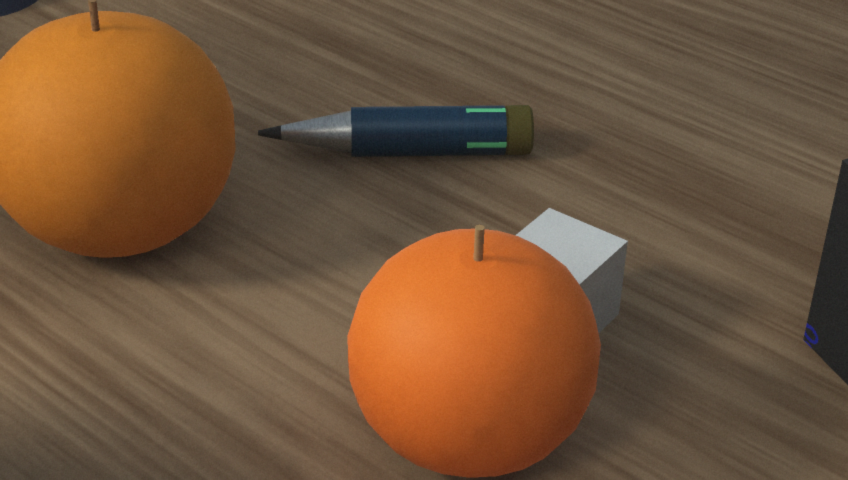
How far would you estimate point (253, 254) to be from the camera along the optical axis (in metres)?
0.50

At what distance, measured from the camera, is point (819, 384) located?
0.45 m

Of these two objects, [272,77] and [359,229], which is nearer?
[359,229]

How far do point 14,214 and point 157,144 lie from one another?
5.6 centimetres

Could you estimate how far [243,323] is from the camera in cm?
47.2

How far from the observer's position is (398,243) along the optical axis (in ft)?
1.67

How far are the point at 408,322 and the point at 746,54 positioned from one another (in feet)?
0.95

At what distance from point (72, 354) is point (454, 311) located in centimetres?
13.9

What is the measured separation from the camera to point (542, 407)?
386 mm

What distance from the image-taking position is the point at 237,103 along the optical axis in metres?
0.58

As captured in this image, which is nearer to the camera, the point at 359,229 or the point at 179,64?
the point at 179,64

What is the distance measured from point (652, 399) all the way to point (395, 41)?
9.26 inches

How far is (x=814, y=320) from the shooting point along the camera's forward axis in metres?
0.46

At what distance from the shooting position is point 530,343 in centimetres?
38.2

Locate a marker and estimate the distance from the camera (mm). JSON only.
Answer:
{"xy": [417, 131], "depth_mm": 541}

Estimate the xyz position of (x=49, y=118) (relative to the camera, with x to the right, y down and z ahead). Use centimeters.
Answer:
(-11.3, -3.7, 45.1)

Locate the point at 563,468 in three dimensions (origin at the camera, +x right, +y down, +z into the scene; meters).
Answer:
(0.039, 0.065, 0.423)

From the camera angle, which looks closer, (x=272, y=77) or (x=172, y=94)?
(x=172, y=94)
